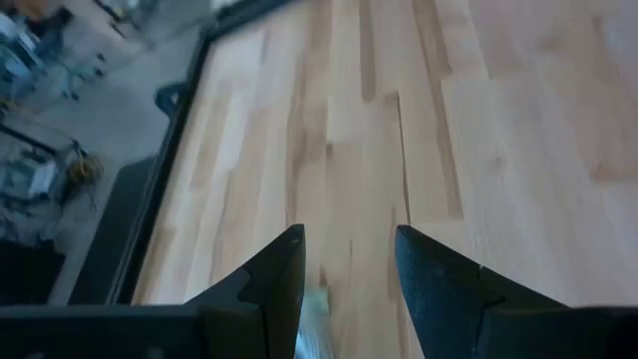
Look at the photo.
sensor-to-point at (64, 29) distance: 378.8 cm.
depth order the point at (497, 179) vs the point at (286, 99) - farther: The point at (286, 99).
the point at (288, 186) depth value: 36.4 cm.
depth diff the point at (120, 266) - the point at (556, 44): 13.1 cm.
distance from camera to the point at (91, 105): 334.9 cm.
